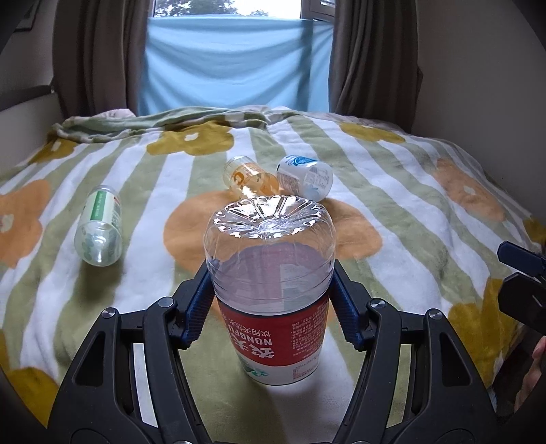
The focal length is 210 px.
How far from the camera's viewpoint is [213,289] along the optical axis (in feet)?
0.34

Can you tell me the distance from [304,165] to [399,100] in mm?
1206

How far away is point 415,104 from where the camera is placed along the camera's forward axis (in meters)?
0.97

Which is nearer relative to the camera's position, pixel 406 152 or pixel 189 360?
pixel 189 360

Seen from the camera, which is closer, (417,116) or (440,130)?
(440,130)

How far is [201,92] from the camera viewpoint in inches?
37.82

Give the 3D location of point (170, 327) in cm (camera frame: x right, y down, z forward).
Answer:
(-3.9, 4.5, 6.4)

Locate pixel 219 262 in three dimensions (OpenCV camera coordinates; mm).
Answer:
(-22, 22, 84)

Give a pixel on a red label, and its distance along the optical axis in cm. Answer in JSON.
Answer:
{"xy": [274, 337], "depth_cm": 8.5}

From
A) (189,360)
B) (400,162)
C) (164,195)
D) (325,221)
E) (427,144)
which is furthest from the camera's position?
(427,144)

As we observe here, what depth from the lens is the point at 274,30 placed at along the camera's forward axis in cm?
84.7

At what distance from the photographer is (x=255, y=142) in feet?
1.71

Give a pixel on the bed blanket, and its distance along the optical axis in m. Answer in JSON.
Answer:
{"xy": [392, 219], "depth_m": 0.287}

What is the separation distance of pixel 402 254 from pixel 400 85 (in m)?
1.26

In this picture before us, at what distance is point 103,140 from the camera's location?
20.03 inches

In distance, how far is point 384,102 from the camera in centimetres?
102.4

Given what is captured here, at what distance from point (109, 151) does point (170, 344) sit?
24.19 inches

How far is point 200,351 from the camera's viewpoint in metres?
0.13

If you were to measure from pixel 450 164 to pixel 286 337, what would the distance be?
0.71 metres
